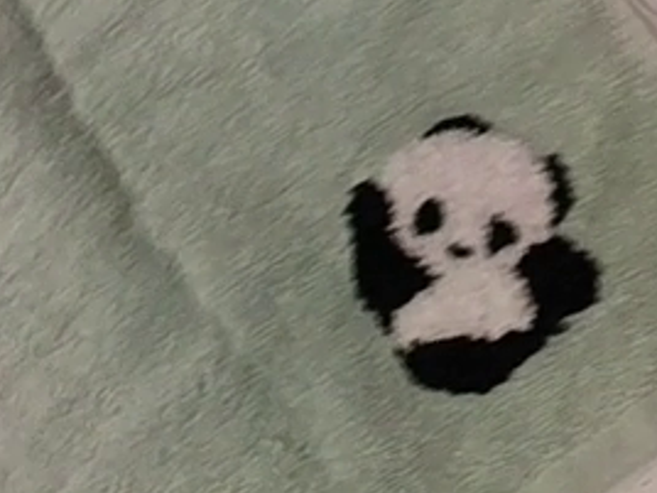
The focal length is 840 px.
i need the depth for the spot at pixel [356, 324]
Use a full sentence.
The spot at pixel [356, 324] lies at roughly 0.21 m from the camera.
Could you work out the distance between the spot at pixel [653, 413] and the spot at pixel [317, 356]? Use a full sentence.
Measured point to point, the spot at pixel [653, 413] and the spot at pixel [317, 356] are 0.08 m apart.
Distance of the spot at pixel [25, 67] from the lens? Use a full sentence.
The spot at pixel [25, 67] lies at roughly 0.23 m from the camera.
